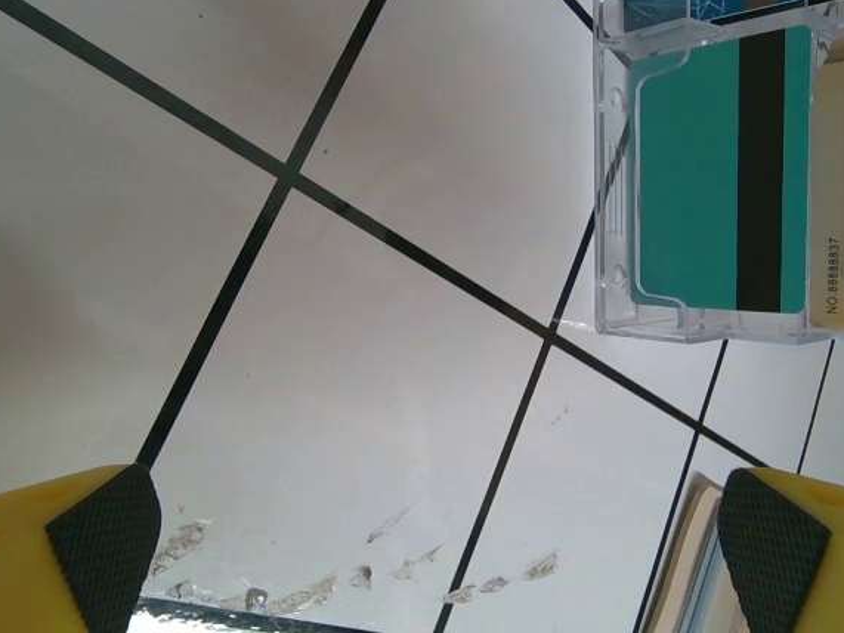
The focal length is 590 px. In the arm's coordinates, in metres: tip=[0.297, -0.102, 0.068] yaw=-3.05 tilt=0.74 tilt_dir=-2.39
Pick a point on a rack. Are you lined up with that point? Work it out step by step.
Rack: pixel (727, 175)
Spot straight below the gripper: (292, 413)
Gap right in the picture ≈ 0.128 m
Gap up in the picture ≈ 0.065 m
Picture right, in the arm's axes = (cos(yaw), sin(yaw)) = (cos(-3.05), sin(-3.05)) = (-0.996, -0.091)
Picture up, in the arm's axes = (-sin(yaw), cos(yaw)) = (0.091, -0.996)
Move = gap right * picture right + gap up * picture up = 0.128 * (-0.996, -0.091) + 0.065 * (0.091, -0.996) = (-0.122, -0.076) m
Goal = tip + move = (0.297, -0.102) + (-0.122, -0.076) = (0.175, -0.178) m
Length of the move = sqrt((-0.122)^2 + (-0.076)^2) = 0.144 m
Lined up (within 0.02 m)? 0.144 >= 0.02, so no
